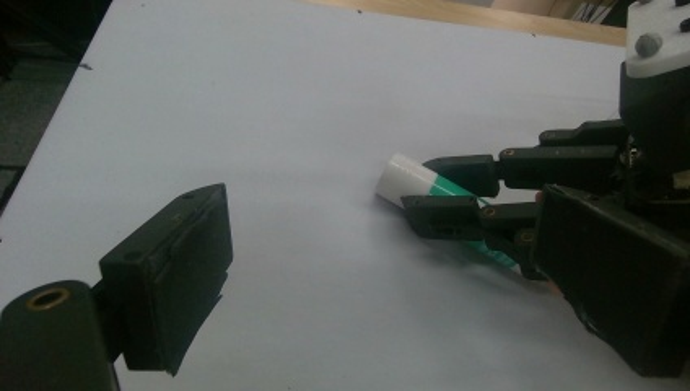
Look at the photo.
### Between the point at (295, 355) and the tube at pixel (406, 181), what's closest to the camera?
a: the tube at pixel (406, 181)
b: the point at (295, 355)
b: the point at (295, 355)

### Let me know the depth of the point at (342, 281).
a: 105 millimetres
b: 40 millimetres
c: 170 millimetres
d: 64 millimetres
c: 170 millimetres

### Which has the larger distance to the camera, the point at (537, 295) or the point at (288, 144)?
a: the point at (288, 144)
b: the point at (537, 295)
a: the point at (288, 144)

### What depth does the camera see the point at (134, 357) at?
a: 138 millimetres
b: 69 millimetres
b: 69 millimetres

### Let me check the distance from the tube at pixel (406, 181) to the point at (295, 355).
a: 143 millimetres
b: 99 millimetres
b: 99 millimetres

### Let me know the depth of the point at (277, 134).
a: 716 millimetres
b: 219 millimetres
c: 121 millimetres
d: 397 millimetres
b: 219 millimetres

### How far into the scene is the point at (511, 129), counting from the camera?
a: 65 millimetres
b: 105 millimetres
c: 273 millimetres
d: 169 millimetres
c: 273 millimetres

